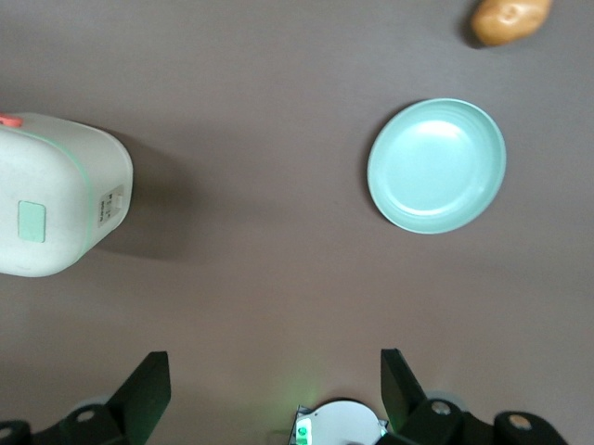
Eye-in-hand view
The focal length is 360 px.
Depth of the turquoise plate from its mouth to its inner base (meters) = 0.015 meters
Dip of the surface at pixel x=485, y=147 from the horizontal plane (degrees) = 19°
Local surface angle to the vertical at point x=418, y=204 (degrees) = 88°
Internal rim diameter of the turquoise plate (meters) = 0.188 meters
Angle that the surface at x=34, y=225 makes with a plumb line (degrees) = 87°
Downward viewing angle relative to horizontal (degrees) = 70°
